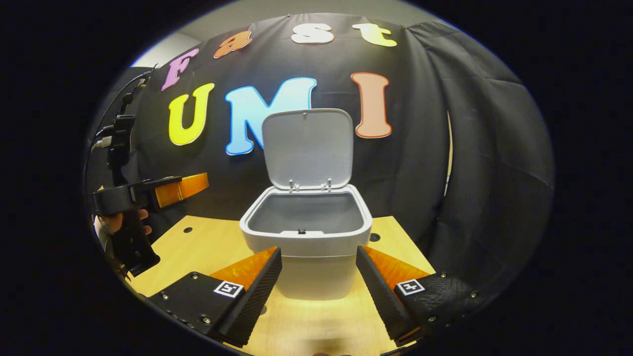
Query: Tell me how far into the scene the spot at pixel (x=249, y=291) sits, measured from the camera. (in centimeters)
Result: 6.4 centimeters.
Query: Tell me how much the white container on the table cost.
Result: I can't tell its price from the photo.
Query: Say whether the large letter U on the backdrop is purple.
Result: No, it isn't purple.
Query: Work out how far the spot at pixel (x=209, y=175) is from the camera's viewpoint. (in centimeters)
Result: 55.6 centimeters.
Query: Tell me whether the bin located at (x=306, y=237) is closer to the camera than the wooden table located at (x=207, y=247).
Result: Yes.
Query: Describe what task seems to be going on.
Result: Grippers seem to be being used to open or close the lid of a white bin on a table.
